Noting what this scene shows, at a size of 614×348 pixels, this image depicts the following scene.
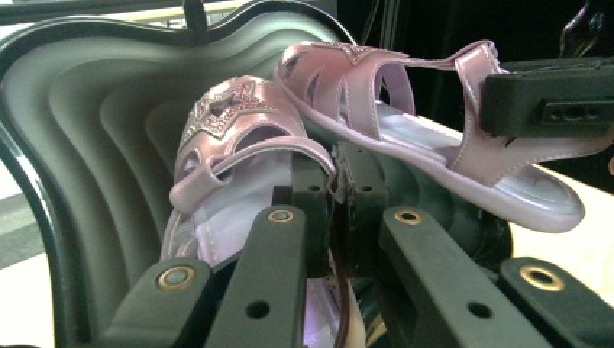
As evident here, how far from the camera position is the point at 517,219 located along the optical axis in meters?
0.14

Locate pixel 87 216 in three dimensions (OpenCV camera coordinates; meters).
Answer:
(-0.116, 0.023, 0.165)

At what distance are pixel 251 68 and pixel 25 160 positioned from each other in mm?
158

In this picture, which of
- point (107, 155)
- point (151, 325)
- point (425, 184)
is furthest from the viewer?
point (425, 184)

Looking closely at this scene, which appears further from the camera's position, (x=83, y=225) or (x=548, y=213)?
(x=83, y=225)

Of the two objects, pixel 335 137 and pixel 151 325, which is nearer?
pixel 151 325

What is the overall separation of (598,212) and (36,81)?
56.5cm

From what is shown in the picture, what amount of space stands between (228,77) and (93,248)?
0.15 meters

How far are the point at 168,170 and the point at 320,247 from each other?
0.14 m

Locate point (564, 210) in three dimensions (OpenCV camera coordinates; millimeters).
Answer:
(116, 17, 140)

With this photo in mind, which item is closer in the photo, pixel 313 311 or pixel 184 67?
pixel 313 311

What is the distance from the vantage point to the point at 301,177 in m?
0.09

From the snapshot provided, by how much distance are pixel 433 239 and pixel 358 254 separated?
0.02 meters

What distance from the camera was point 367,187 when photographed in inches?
3.41

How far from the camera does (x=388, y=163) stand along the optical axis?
0.779 feet

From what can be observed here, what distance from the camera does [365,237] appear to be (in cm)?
8.5

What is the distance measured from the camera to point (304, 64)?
0.18m

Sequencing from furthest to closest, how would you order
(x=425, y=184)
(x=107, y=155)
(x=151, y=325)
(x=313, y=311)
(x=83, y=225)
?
1. (x=425, y=184)
2. (x=107, y=155)
3. (x=83, y=225)
4. (x=313, y=311)
5. (x=151, y=325)

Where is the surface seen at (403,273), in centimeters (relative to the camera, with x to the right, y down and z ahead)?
(2.0, 2.1, 6.4)

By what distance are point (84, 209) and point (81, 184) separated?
1.6cm

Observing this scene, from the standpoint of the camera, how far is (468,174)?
5.77 inches

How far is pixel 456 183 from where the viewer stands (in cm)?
14.9

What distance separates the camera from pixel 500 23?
1.02 meters
